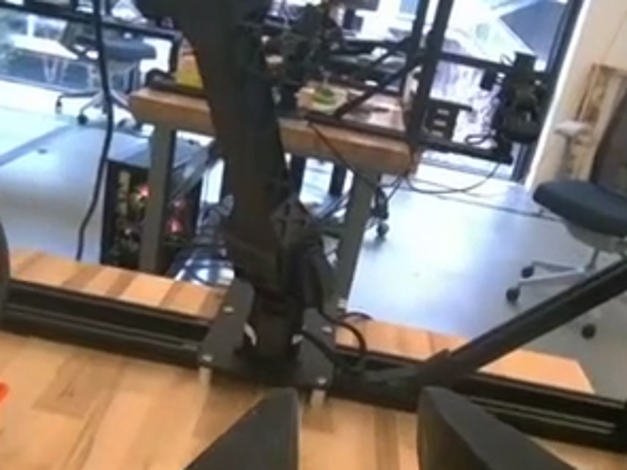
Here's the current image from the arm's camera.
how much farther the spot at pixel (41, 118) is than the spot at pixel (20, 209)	1.10 metres
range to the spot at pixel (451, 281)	3.30 metres
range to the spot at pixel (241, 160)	0.55 metres
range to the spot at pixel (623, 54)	3.66 metres
